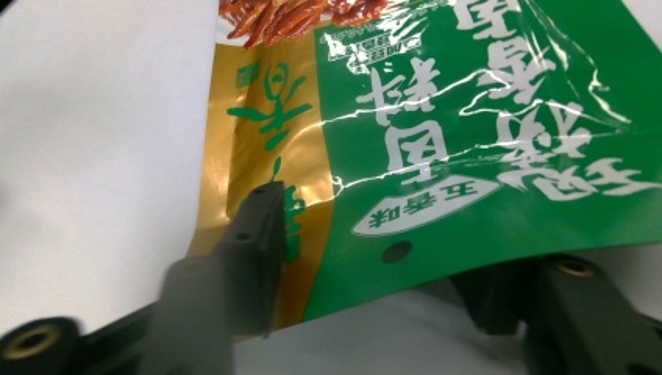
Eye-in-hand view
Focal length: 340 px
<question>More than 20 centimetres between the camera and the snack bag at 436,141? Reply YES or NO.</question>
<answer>NO</answer>
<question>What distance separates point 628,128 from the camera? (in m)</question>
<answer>0.077</answer>
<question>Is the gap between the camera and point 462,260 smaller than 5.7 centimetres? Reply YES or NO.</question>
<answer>NO</answer>
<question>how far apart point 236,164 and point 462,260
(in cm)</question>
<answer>8.6</answer>
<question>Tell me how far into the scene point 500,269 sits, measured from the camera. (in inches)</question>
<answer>2.8</answer>
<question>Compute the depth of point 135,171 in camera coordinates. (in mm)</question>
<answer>167</answer>
